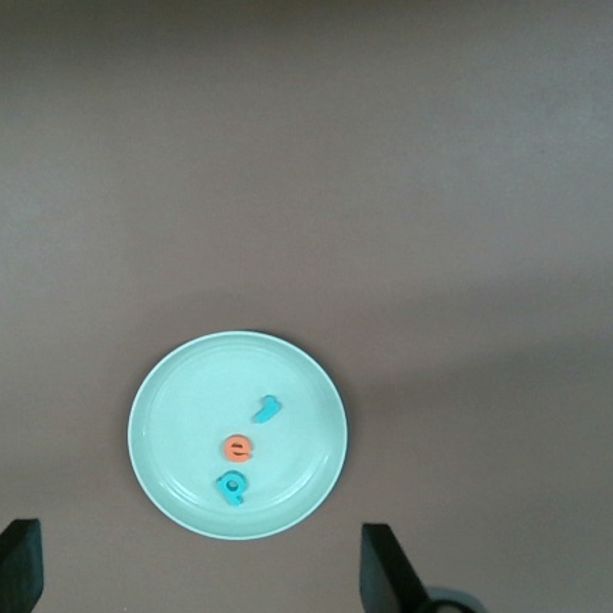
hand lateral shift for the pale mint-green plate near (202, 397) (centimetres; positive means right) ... -2.2
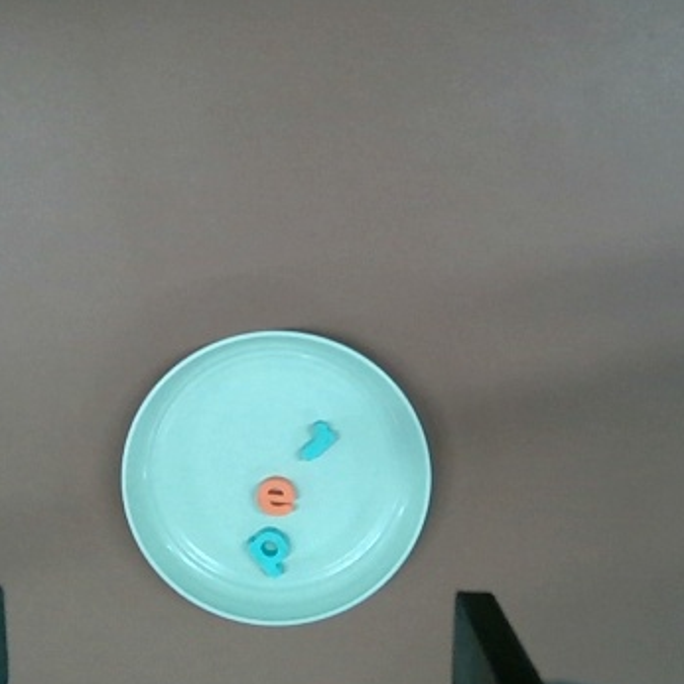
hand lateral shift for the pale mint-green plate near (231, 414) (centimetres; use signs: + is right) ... -2.2
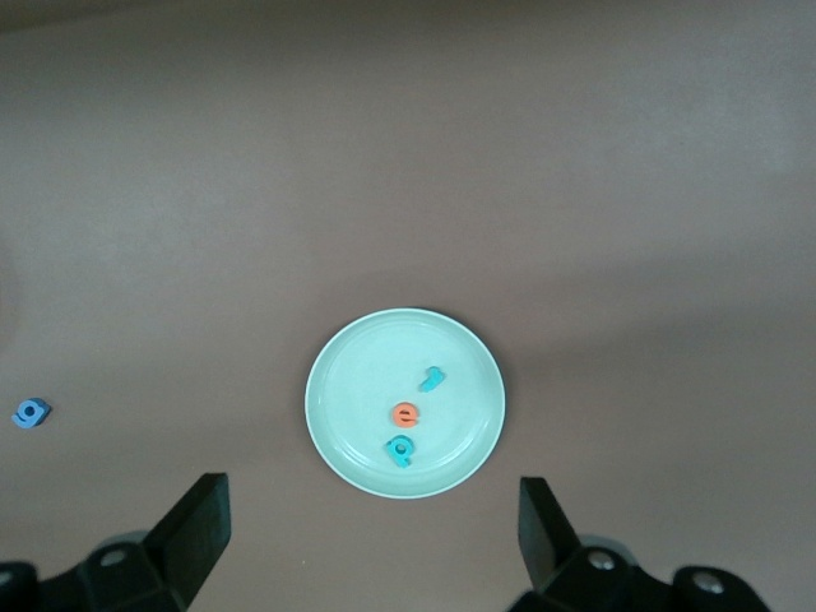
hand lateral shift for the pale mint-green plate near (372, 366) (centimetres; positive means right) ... -2.5
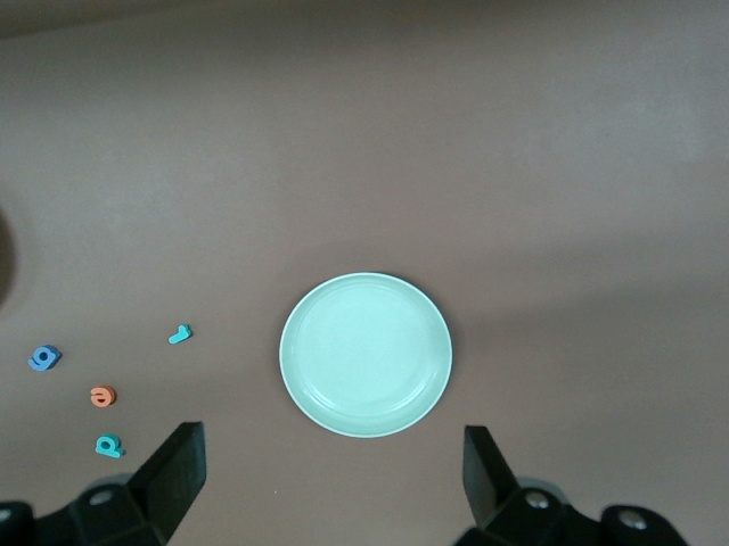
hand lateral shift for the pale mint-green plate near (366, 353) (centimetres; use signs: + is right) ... 1.3
